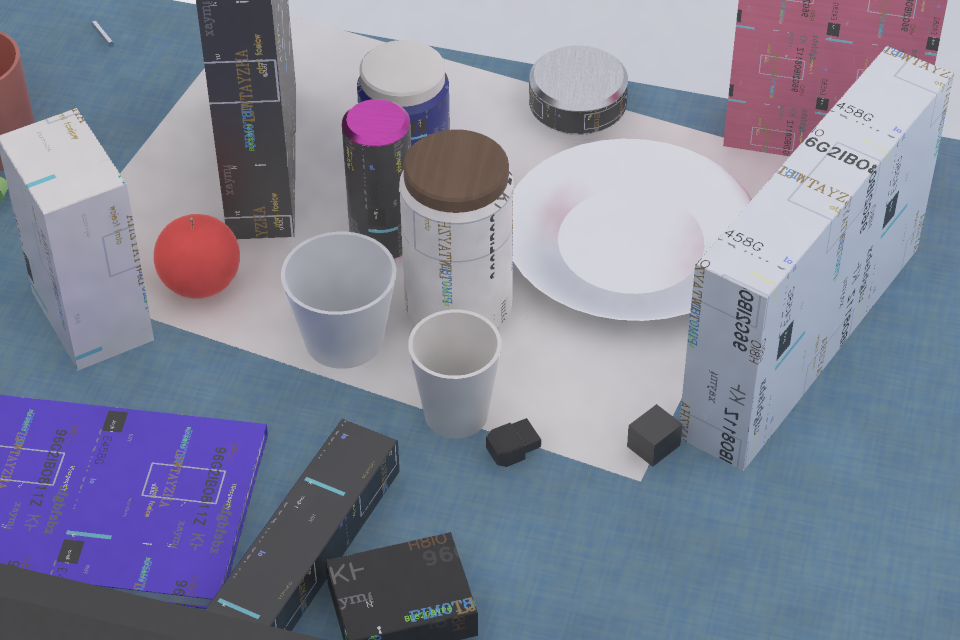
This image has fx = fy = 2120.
Question: How far into the scene is the jar seen at (457, 226), counting from the camera? Give it in cm.
Answer: I'd estimate 156 centimeters.

Question: Work out whether the box seen at (403, 592) or the plate seen at (621, 226) is the more distant one.
Answer: Farther: the plate

Question: Say whether the cup seen at (339, 287) is located less than 110 centimeters from the camera that shot this. Write 1 for yes and 0 for no.
Answer: 0

Question: From the camera's point of view, is pixel (731, 337) more than 80 centimeters away? Write 1 for yes and 0 for no.
Answer: 1

Question: Looking at this photo, what's the depth of pixel (643, 322)? Give it in cm.
Answer: That's 167 centimeters.

Question: how far the plate seen at (621, 226) from the jar seen at (457, 226)
Give it in cm.
Answer: Approximately 22 centimeters.

